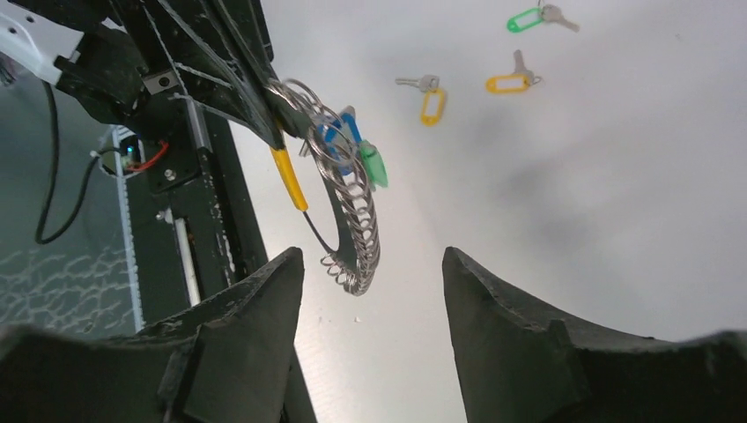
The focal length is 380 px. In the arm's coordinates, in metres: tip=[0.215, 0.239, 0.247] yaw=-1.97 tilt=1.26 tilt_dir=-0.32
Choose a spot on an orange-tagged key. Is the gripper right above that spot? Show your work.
Orange-tagged key: pixel (434, 101)
Going straight down, the gripper lands at: (429, 313)
Error right in the picture ≈ 0.019 m
Error up in the picture ≈ 0.246 m
Picture right, in the arm's axes = (cos(yaw), sin(yaw)) = (cos(-1.97), sin(-1.97)) = (-0.389, -0.921)
Picture up, in the arm's axes = (-sin(yaw), cos(yaw)) = (0.921, -0.389)
Move = error right × picture right + error up × picture up = 0.019 × (-0.389, -0.921) + 0.246 × (0.921, -0.389) = (0.219, -0.113) m
Target = tip + move = (0.215, 0.239) + (0.219, -0.113) = (0.434, 0.126) m
Length of the move = √(0.219² + (-0.113)²) = 0.246 m
Lined up (within 0.02 m)? 0.246 ≥ 0.02, so no
